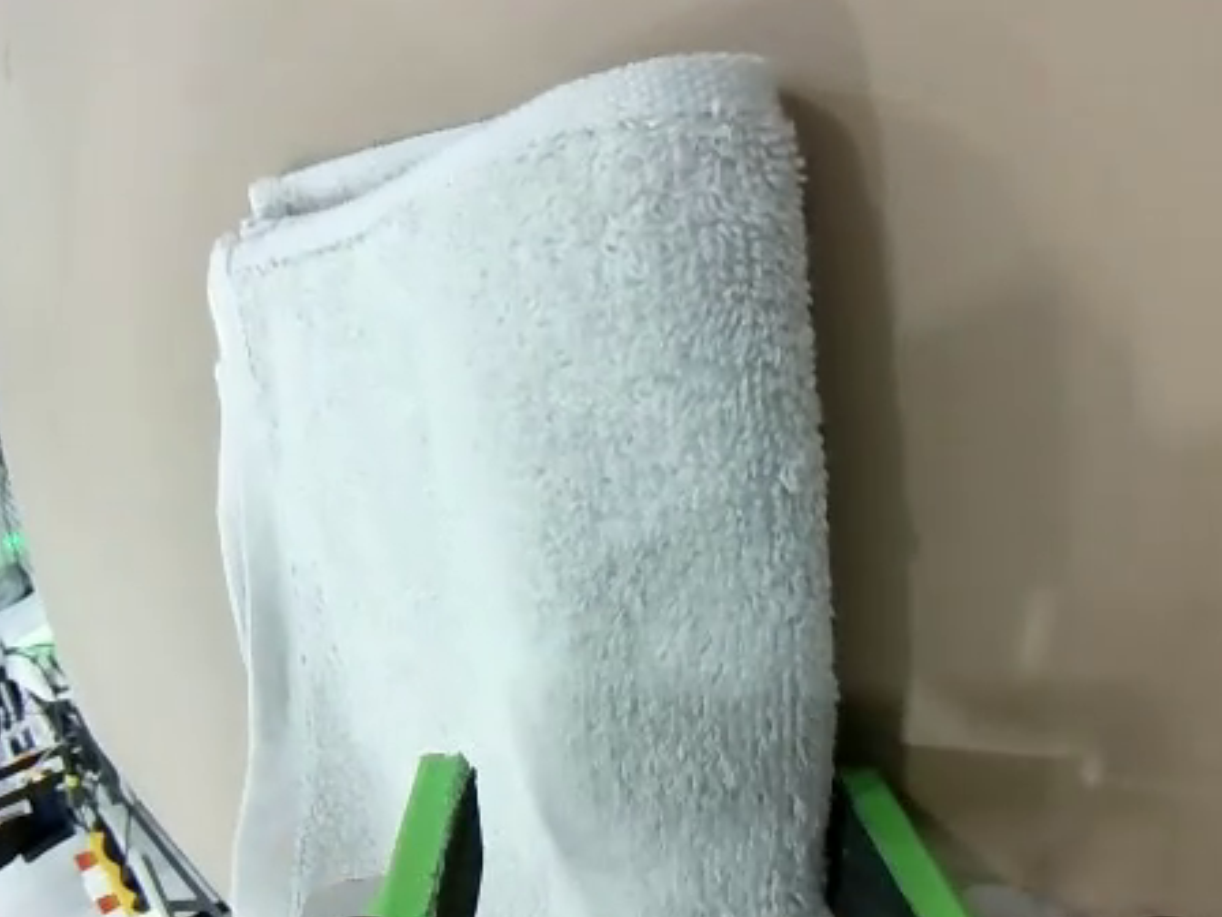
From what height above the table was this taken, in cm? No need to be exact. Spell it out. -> eleven centimetres
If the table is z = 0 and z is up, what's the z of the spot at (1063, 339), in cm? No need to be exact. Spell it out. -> zero centimetres
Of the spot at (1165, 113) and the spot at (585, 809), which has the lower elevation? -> the spot at (1165, 113)
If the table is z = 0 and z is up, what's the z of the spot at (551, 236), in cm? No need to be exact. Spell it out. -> two centimetres
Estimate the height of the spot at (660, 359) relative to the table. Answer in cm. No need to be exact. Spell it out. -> two centimetres
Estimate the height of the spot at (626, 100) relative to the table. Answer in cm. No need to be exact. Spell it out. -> two centimetres
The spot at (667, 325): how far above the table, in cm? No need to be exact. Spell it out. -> two centimetres
